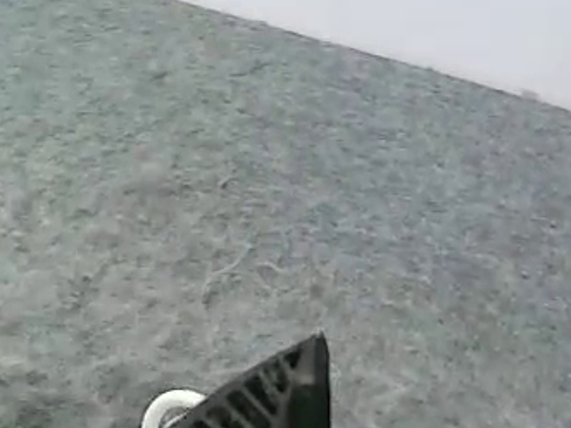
Depth of the spot at (458, 30) from the viewer? A rough figure will do. Say it as you would aloud.
=> fifty-five centimetres
For this image, determine the depth of the spot at (497, 252). A rough figure will do. Say it as you would aloud.
=> forty-three centimetres
Could you estimate how much farther the spot at (301, 71) is from the camera than the spot at (240, 154)? A rough figure will do. Say it as you would aloud.
=> eight centimetres
Is the spot at (154, 44) nearer to the camera than the spot at (404, 415), or the other way round?
=> the spot at (404, 415)
distance from camera to the spot at (333, 366)? A rough figure will do. Say it as you would aloud.
=> thirty-six centimetres
